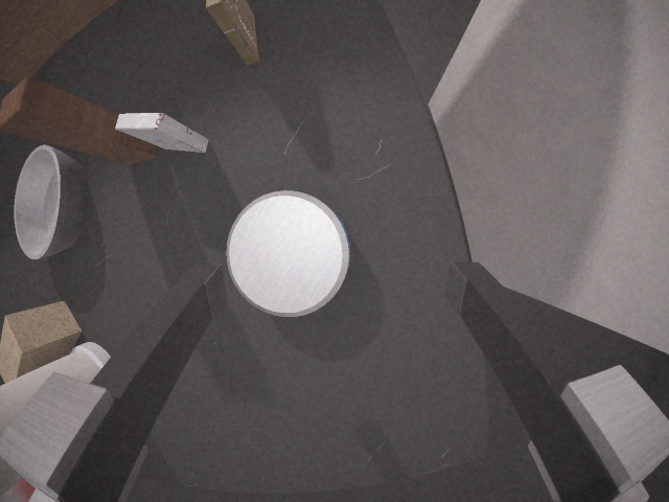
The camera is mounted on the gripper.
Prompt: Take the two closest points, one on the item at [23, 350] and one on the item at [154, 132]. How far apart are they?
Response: 234 mm.

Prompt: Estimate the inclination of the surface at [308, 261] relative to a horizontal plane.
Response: 0°.

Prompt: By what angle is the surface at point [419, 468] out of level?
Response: 0°.

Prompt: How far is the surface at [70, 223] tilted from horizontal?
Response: 78°.

